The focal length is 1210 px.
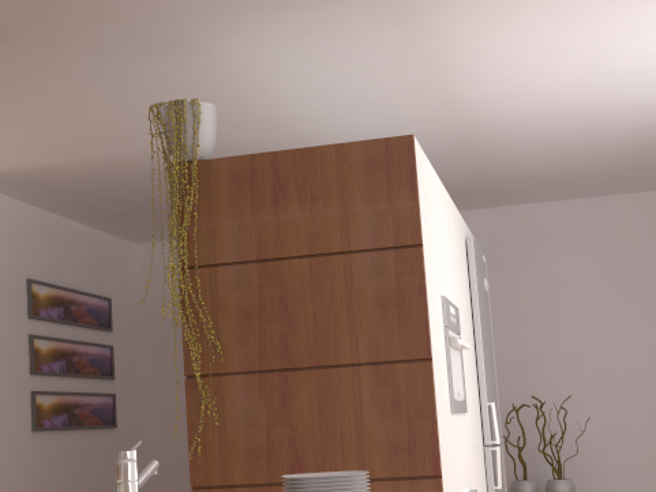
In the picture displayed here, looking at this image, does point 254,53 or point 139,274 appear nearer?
point 254,53

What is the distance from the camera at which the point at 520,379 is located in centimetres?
880

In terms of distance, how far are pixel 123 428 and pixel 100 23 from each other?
4.98 metres

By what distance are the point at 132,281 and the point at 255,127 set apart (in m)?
3.56

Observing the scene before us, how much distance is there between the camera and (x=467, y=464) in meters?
5.15

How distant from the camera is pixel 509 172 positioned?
772 cm

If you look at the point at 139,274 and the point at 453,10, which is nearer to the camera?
the point at 453,10

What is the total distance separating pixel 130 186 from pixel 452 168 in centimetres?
196

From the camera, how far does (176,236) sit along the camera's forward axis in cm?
443

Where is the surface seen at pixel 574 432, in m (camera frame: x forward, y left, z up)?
(8.67, -1.73, -1.32)

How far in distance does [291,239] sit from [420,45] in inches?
43.7

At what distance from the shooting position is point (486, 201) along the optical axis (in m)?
8.69

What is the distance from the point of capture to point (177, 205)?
14.6 feet

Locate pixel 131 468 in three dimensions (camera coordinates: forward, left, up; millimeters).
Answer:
(2460, 404, -457)

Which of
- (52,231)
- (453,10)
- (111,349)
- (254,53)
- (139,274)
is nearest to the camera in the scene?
(453,10)

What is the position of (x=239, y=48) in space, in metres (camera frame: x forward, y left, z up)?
(4.80, 0.35, 0.79)

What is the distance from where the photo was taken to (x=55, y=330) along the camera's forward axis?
7.78 metres

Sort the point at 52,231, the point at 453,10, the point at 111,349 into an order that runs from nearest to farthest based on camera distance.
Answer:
1. the point at 453,10
2. the point at 52,231
3. the point at 111,349

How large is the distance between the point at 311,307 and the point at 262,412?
41cm

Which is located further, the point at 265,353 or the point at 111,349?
the point at 111,349

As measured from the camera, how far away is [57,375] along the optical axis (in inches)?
304

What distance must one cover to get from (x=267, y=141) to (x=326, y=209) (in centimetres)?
210

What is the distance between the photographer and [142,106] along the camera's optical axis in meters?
5.53
